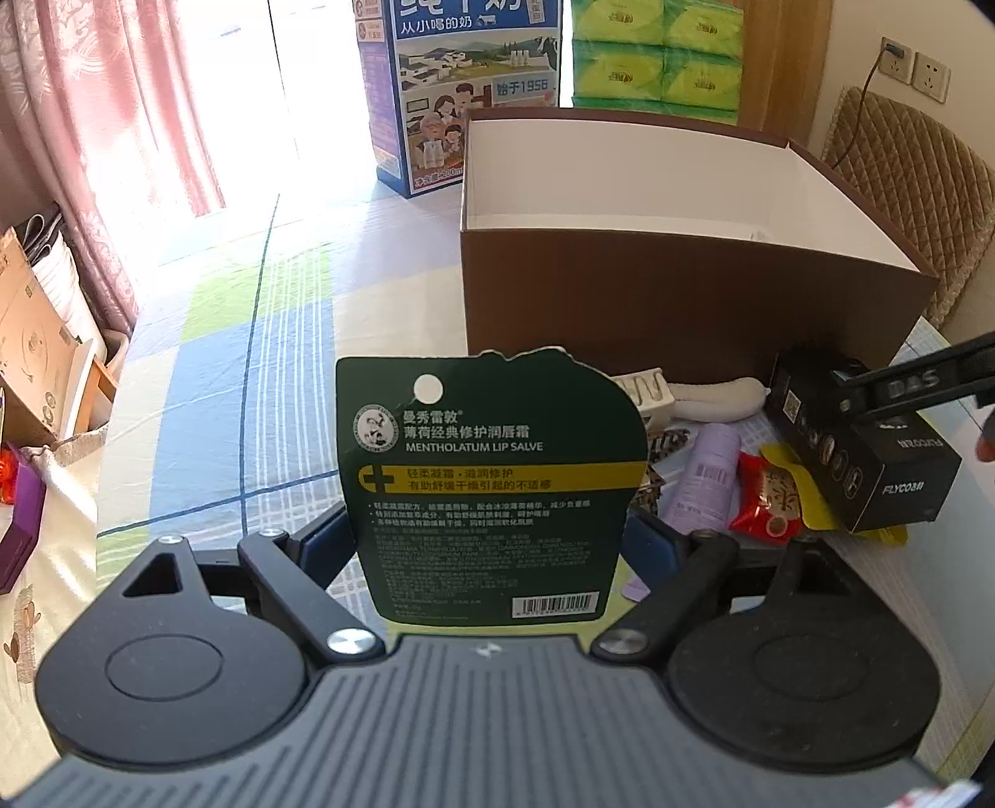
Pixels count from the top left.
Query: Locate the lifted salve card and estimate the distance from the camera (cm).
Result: (489, 478), 12 cm
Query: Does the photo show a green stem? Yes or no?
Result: no
